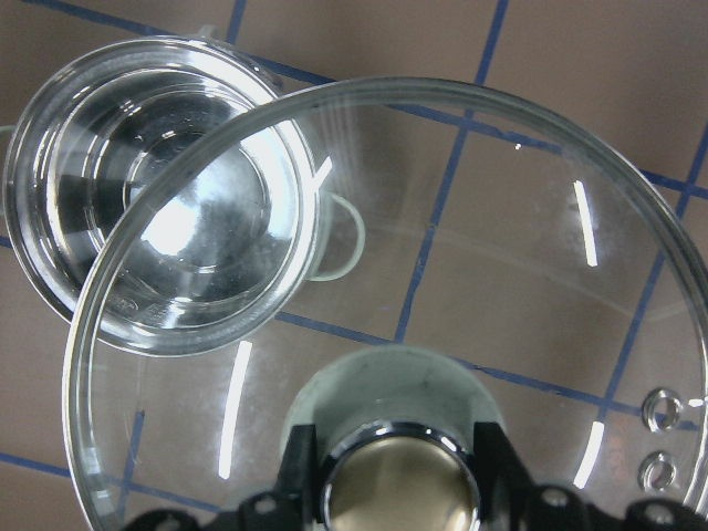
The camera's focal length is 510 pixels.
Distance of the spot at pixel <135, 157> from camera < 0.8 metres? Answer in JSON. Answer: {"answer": true}
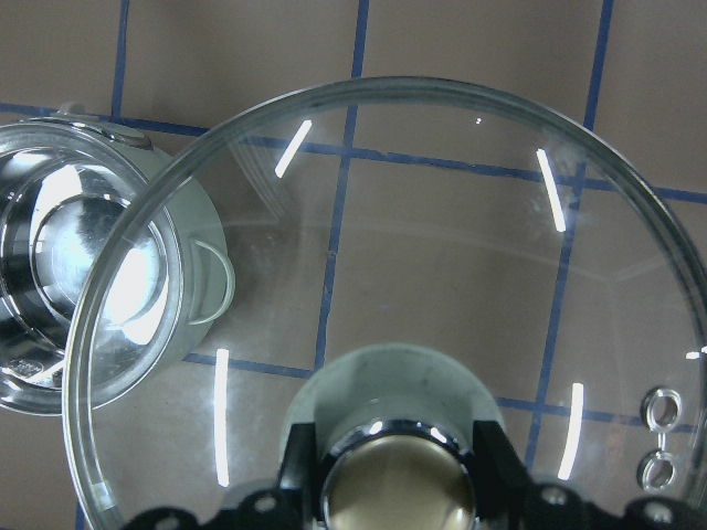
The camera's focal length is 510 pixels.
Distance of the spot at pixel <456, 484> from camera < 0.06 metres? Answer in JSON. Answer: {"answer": false}
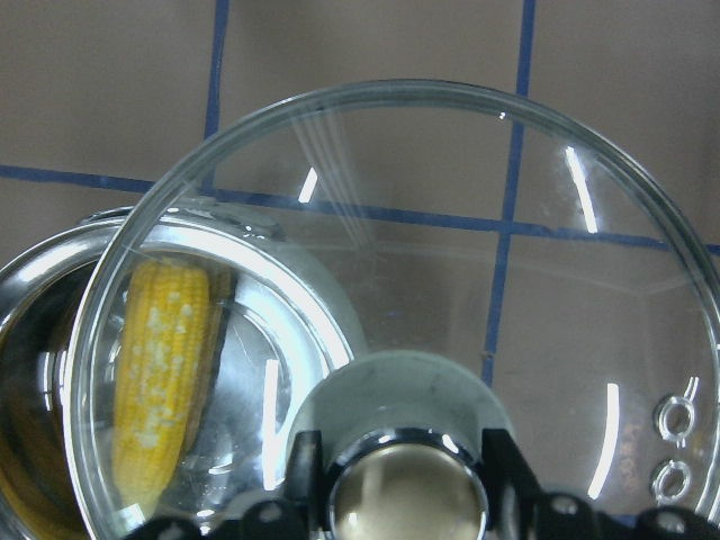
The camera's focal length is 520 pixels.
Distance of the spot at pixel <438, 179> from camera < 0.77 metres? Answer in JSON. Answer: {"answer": true}
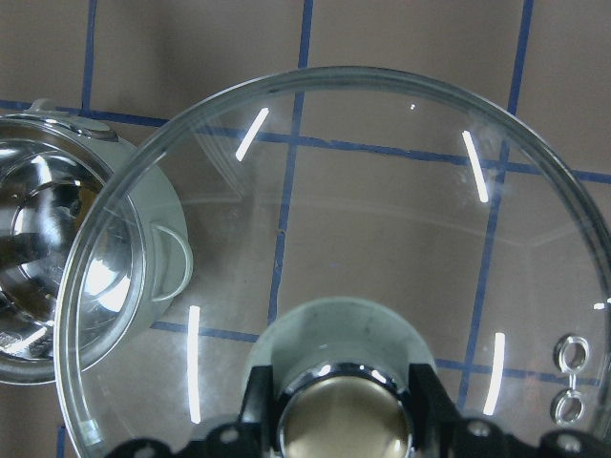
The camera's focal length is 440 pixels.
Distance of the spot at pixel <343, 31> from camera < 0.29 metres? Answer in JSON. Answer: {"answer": false}
